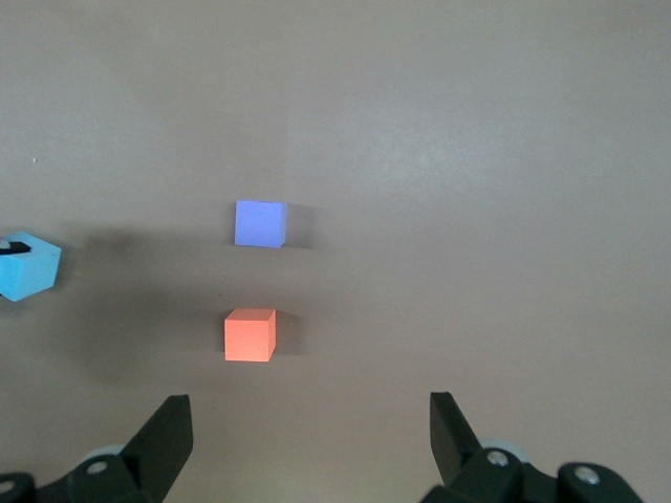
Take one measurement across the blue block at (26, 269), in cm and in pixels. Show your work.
Real size ≈ 9.4 cm
Edge pixels: (20, 299), (34, 237)
Size in the image = √((34 − 20)² + (299 − 237)²) = 64 px
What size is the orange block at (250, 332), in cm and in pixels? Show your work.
Real size ≈ 7.5 cm
Edge pixels: (250, 309), (250, 361)
Size in the image = 361 − 309 = 52 px
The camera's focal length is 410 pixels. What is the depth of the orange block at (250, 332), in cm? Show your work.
Depth = focal length × real size / size in the image = 410 × 7.5 / 52 = 59.1 cm
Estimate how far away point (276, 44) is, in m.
0.562
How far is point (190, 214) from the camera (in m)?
0.602
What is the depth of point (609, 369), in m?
0.627
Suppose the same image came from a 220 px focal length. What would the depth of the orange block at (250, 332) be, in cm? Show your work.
Depth = focal length × real size / size in the image = 220 × 7.5 / 52 = 31.7 cm
